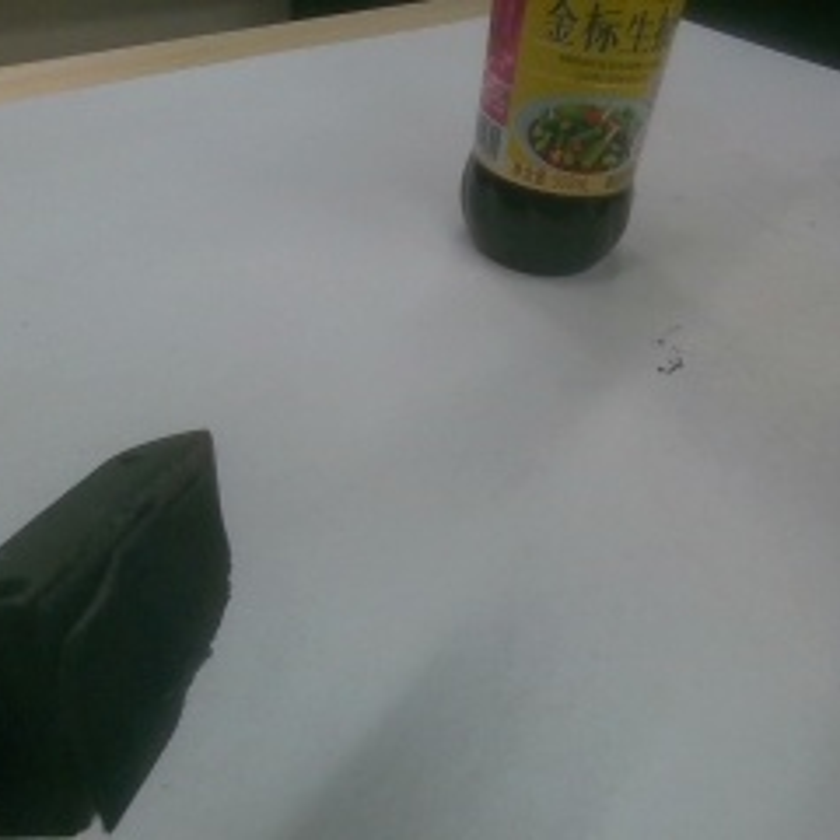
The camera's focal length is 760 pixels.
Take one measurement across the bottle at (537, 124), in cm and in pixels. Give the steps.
Physical size ≈ 5.5 cm
Edge pixels: (481, 115), (640, 143)
Apparent size = sqrt((640 - 481)^2 + (143 - 115)^2) = 161 px
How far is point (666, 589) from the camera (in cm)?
18.5
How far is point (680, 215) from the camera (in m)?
0.342
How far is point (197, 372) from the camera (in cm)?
22.2
